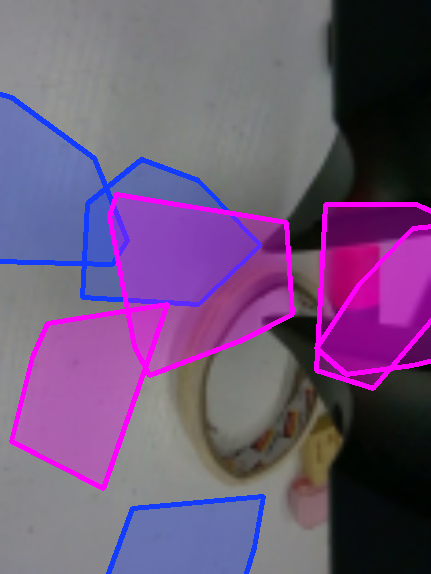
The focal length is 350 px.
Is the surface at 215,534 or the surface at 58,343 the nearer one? Going with the surface at 58,343.
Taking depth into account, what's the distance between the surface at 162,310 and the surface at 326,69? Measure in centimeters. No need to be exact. Looks like 14 centimetres.
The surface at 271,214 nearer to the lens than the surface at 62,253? No.
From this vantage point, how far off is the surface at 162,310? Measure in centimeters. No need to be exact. Roughly 16 centimetres.
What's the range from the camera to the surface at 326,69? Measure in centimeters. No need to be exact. Maybe 17 centimetres.
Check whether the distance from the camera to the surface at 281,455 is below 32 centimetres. Yes.
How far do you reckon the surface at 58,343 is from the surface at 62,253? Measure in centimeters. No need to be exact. Just about 4 centimetres.
